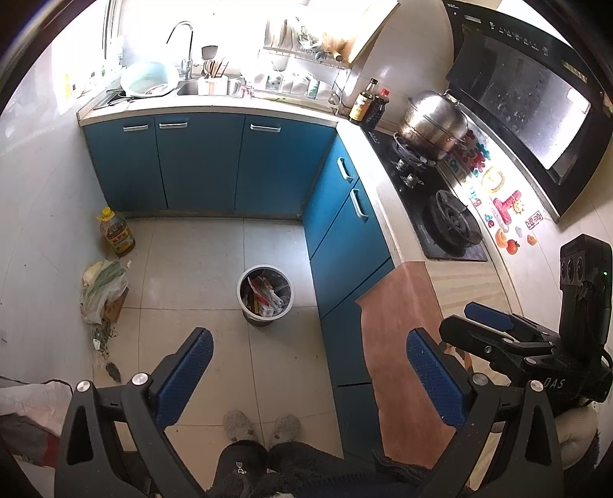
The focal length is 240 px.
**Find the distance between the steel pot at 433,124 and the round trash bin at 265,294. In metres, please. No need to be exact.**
1.03

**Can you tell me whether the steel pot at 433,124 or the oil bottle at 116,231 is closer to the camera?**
steel pot

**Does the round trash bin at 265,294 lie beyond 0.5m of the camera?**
yes

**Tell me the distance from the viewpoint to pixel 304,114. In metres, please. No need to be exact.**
0.87

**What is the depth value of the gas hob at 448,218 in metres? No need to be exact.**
0.71

